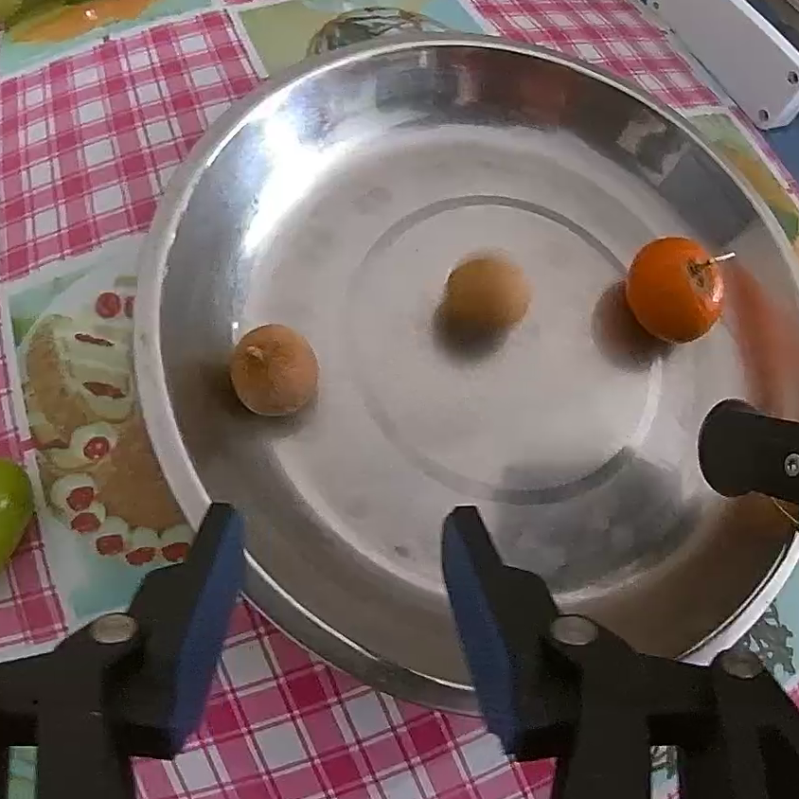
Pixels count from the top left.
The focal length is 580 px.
> In a horizontally flipped copy of this photo, which side of the brown fruit seen at (271,371) would the small orange seen at (676,291) be on: right or left?
Left
> If a sideways scanning beam hits the brown fruit seen at (271,371) after the small orange seen at (676,291), is it travelling toward the left or right?
Left
